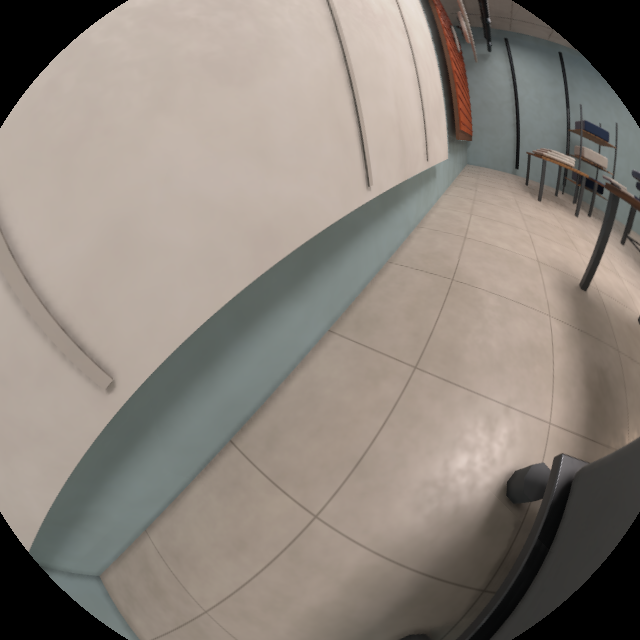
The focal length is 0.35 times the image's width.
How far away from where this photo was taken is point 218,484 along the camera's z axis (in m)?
0.563

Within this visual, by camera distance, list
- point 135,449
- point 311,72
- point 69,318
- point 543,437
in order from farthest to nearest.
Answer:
1. point 543,437
2. point 135,449
3. point 311,72
4. point 69,318

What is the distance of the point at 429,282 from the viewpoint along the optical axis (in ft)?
3.471

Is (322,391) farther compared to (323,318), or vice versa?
(323,318)

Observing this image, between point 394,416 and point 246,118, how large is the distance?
84.0cm

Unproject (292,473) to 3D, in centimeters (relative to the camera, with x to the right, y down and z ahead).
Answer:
(-8.4, 47.1, 57.6)

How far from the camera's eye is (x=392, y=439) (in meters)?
0.596

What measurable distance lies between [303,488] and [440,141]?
2.181m

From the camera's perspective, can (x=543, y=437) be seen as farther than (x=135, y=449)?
Yes

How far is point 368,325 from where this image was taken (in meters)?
0.941

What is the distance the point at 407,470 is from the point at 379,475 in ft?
0.274

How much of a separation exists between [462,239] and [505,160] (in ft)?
18.062

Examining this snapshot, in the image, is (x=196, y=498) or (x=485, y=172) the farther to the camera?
(x=485, y=172)

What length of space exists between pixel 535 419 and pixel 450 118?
359.2cm

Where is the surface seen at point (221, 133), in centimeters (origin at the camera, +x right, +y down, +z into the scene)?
(-15.4, -29.2, 24.2)

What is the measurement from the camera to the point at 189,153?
223 mm

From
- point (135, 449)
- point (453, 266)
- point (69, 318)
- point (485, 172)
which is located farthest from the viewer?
point (485, 172)

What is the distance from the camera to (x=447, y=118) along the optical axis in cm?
170.3

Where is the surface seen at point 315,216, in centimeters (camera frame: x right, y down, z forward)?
(-1.0, -23.9, 48.1)

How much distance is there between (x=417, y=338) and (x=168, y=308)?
83.5 cm

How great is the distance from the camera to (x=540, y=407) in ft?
1.592

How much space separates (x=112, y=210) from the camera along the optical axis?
0.174 meters

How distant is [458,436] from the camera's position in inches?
21.29
